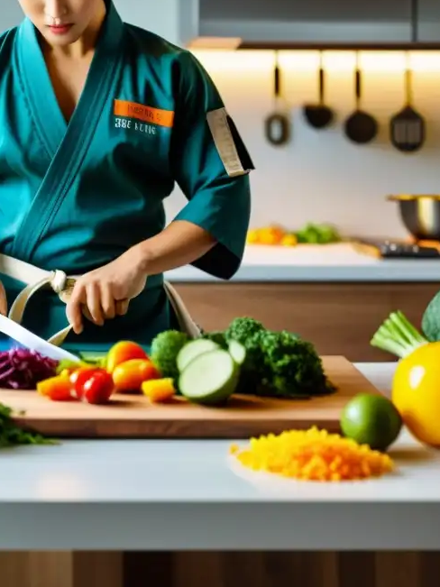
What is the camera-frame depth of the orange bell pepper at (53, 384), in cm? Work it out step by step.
Opposite edges: (36, 385), (72, 385)
True size across the line of sight ≈ 4.3 cm
Apparent size = 72 - 36 = 36 px
Focal length ≈ 1140 px
Distance from the camera = focal length × true size / apparent size = 1140 × 4.3 / 36 = 136.2 cm
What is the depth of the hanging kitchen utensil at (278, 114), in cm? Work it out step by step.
Opposite edges: (275, 52), (282, 146)
True size across the line of sight ≈ 30.3 cm
Apparent size = √((282 - 275)² + (146 - 52)²) = 94 px
Distance from the camera = focal length × true size / apparent size = 1140 × 30.3 / 94 = 367.5 cm
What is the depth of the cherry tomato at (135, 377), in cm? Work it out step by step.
Opposite edges: (111, 376), (160, 376)
True size across the line of sight ≈ 6.0 cm
Apparent size = 160 - 111 = 49 px
Distance from the camera = focal length × true size / apparent size = 1140 × 6.0 / 49 = 139.6 cm
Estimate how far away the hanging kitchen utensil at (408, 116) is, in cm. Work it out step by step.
Opposite edges: (407, 53), (407, 153)
True size across the line of sight ≈ 32.0 cm
Apparent size = 153 - 53 = 100 px
Distance from the camera = focal length × true size / apparent size = 1140 × 32.0 / 100 = 364.8 cm
